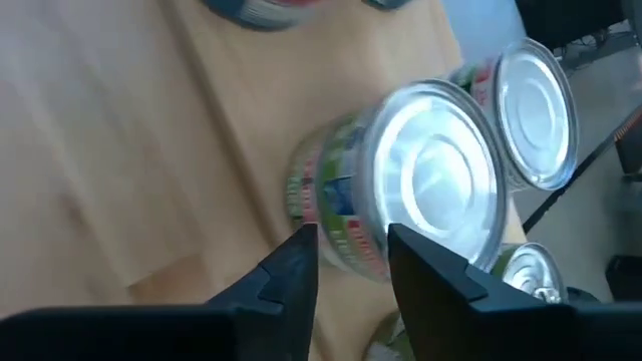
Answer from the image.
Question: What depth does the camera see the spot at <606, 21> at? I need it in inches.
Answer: Its depth is about 77.4 inches.

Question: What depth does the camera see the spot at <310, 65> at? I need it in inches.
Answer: Its depth is about 7.1 inches.

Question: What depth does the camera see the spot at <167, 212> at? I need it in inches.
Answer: Its depth is about 6.8 inches.

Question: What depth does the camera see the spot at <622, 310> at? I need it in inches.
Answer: Its depth is about 1.4 inches.

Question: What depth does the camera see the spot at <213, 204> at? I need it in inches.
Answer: Its depth is about 7.3 inches.

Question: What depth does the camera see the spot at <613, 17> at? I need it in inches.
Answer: Its depth is about 76.3 inches.

